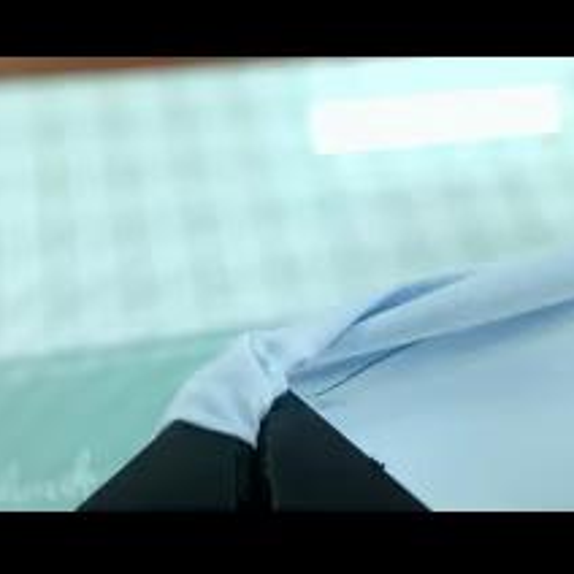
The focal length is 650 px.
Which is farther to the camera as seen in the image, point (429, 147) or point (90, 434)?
point (429, 147)

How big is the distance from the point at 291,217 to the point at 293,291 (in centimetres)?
9.0

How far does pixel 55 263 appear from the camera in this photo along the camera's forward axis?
0.669 m

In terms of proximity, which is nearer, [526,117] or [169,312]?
[169,312]

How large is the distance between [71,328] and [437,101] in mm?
525

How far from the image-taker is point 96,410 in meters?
0.612

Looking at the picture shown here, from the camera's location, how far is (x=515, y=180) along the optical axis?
0.795 meters

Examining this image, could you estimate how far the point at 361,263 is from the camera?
0.719m

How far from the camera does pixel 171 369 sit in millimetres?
639

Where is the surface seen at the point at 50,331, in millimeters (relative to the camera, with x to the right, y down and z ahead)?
(-236, 45, 639)

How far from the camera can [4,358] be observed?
622 mm

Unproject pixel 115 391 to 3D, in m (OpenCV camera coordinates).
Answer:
(-0.166, 0.101, 0.622)

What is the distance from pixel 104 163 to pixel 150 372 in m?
0.253

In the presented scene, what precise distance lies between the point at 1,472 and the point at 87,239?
24.9 cm

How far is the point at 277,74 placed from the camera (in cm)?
81.5

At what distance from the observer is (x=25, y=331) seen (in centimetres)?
63.6

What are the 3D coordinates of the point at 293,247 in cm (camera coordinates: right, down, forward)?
(0.7, -4.3, 71.6)

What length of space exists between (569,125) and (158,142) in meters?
0.516

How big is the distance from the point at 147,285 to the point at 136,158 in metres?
0.162

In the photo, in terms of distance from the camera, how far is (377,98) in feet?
2.692
